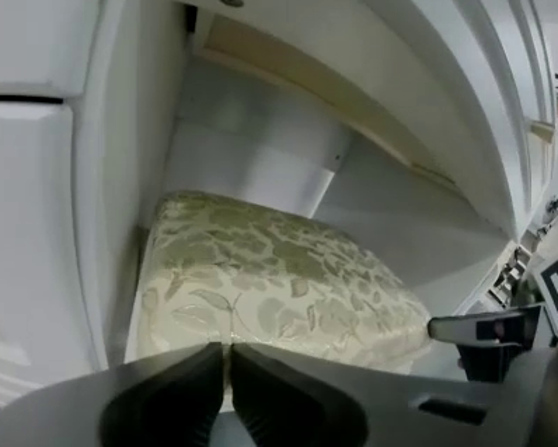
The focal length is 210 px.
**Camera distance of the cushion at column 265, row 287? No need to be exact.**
0.13 m

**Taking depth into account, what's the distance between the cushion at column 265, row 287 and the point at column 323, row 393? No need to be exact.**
0.08 m

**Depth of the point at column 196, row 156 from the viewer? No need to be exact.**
0.57 m

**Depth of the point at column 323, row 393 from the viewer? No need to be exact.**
0.05 m

